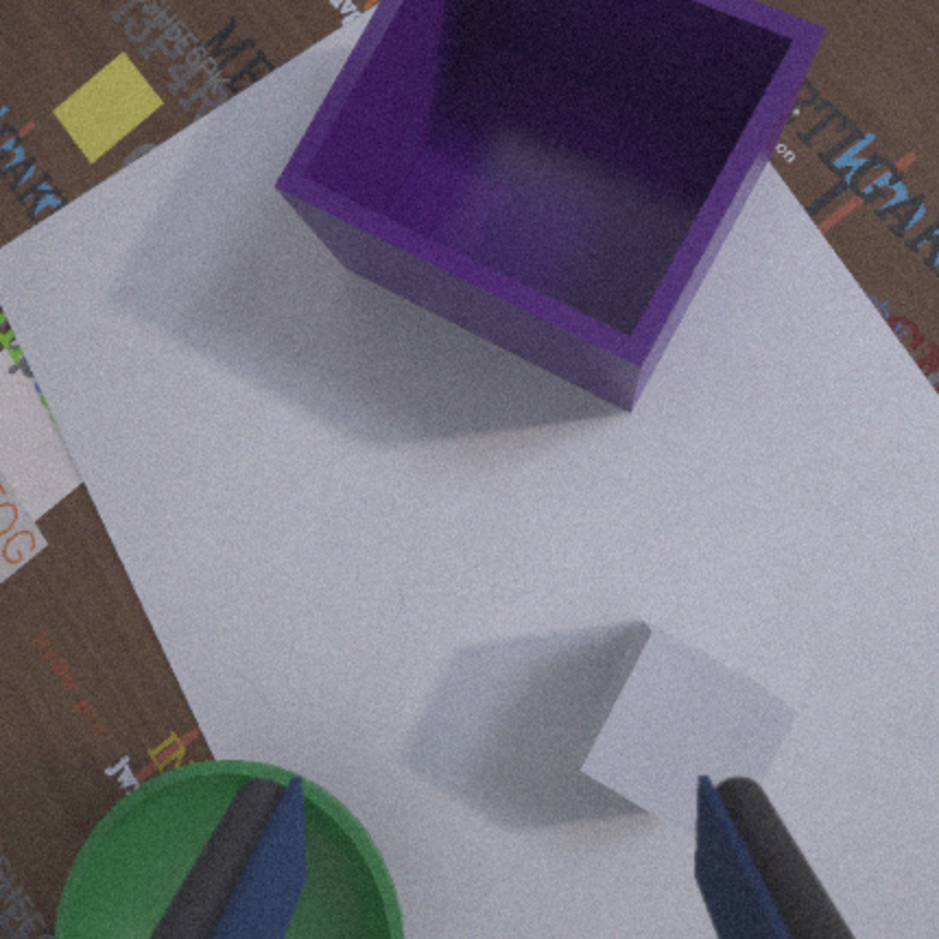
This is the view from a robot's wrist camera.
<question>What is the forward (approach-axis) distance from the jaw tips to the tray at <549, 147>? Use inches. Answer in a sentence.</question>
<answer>The tray lies ahead of the gripper tips, along the gripper axis, by 5.3 inches.</answer>
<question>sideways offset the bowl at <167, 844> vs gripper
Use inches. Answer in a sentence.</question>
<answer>The lateral move that lines the hand up with the bowl is 3.4 inches left.</answer>
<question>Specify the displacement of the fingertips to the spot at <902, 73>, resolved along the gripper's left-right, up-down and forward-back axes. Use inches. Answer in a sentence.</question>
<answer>Relative to the gripper's fingertips, the spot at <902, 73> is positioned 4.3 inches right, 5.2 inches up and 5.2 inches forward.</answer>
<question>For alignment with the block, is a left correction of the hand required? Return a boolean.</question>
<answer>false</answer>
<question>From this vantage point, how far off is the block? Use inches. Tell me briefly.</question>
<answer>The camera depth at the block is 6.1 inches.</answer>
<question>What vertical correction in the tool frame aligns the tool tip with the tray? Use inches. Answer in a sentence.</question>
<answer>From the hand camera's perspective, the tray is offset from the gripper centerline by 4.5 inches up.</answer>
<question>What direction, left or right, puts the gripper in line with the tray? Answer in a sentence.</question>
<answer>In the photo, the tray is found to the right of the gripper.</answer>
